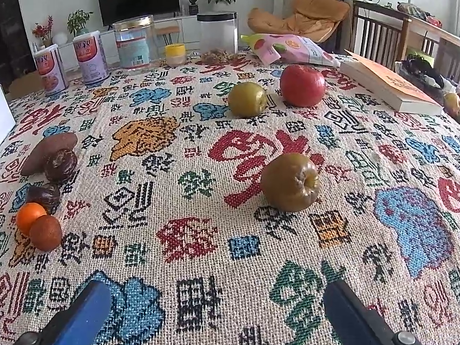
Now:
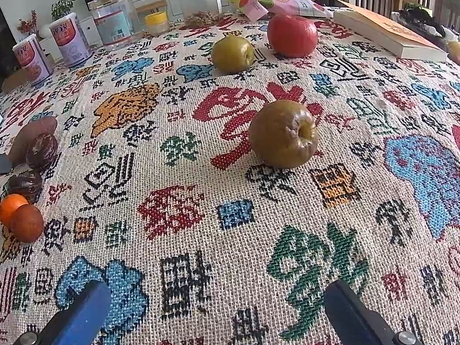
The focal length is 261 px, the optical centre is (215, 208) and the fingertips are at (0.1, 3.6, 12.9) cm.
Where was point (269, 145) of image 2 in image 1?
[278, 192]
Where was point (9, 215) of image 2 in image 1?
[29, 222]
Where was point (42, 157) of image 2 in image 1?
[62, 172]
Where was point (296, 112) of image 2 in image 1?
[304, 165]
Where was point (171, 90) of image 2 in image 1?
[188, 127]
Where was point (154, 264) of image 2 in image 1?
[171, 284]
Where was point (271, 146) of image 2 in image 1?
[280, 192]
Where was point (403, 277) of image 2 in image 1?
[383, 308]
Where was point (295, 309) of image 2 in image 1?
[292, 329]
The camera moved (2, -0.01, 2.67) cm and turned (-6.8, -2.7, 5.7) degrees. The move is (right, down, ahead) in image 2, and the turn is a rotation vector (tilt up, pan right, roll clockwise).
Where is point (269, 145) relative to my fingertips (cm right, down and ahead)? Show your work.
Match in image 1: (278, 192)
Lens distortion: small
With the camera's turn undone = (278, 192) rotated by (6.8, 2.7, -5.7) degrees = (289, 153)
Shift in x = 289 - 269 = 20 px
Pixels from centre = 289 - 215 = 74 px
Depth = (focal length * move right - pixels from centre * move ahead) / shift = (261 * 2 - 74 * 2.67) / 20 = (522 - 197.58) / 20 = 324.42 / 20 = 16.2 cm
Right of the camera ≈ 3.5 cm
Down from the camera ≈ -4.0 cm
From the fingertips = (right, down, depth) - fingertips = (3.5, -4.0, 16.2) - (0.1, 3.6, 12.9) = (3.4, -7.6, 3.3) cm
Between the fingers? no
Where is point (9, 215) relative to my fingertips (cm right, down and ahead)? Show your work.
Match in image 1: (29, 222)
Lens distortion: too large to triangulate
Estimated depth ≈ 17.8 cm
Right of the camera ≈ -18.2 cm
Down from the camera ≈ 0.6 cm
From the fingertips = (right, down, depth) - fingertips = (-18.2, 0.6, 17.8) - (0.1, 3.6, 12.9) = (-18.3, -3.0, 4.9) cm
Between the fingers? no
